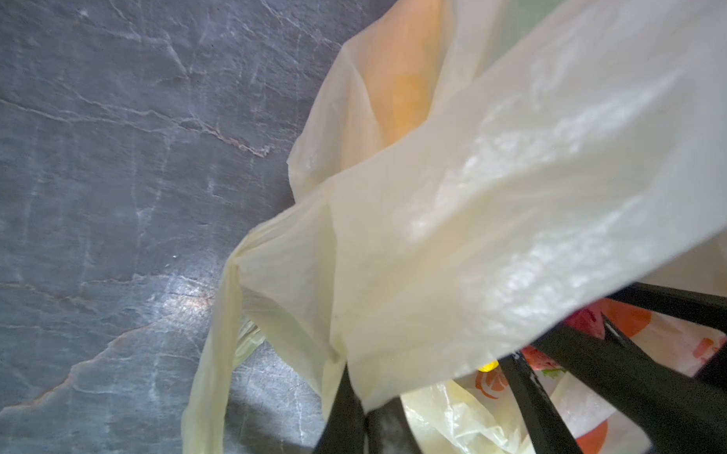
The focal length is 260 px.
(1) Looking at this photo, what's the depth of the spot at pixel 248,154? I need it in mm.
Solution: 115 millimeters
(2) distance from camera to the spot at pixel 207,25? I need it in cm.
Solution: 10.5 centimeters
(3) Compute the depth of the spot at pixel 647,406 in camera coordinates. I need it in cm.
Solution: 6.7 centimeters
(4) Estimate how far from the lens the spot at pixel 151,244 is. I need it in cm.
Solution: 10.9 centimeters
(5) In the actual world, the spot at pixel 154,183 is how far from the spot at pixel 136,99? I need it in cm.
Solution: 3.0 centimeters
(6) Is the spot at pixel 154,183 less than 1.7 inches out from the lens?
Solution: no
